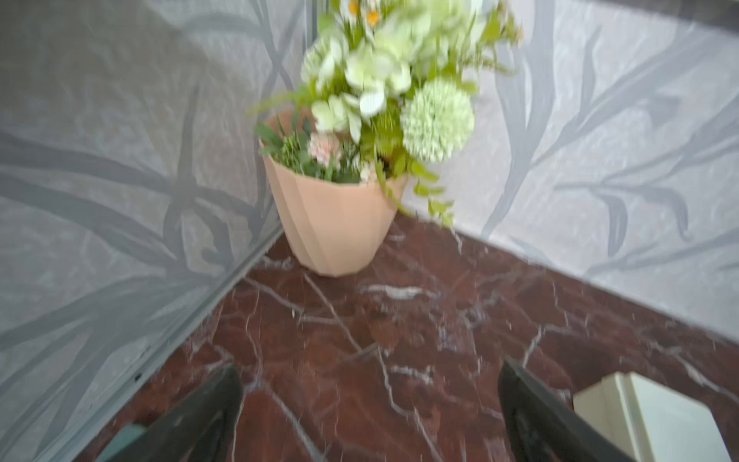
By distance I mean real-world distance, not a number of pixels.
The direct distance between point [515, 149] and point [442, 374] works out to 35.5 centimetres.
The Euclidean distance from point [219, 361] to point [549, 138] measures 55.3 centimetres.
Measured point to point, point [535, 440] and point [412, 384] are 27.2 centimetres apart.
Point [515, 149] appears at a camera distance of 43.8 centimetres.
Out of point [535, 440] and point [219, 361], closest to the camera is point [535, 440].
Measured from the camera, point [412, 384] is 32.2 centimetres away.
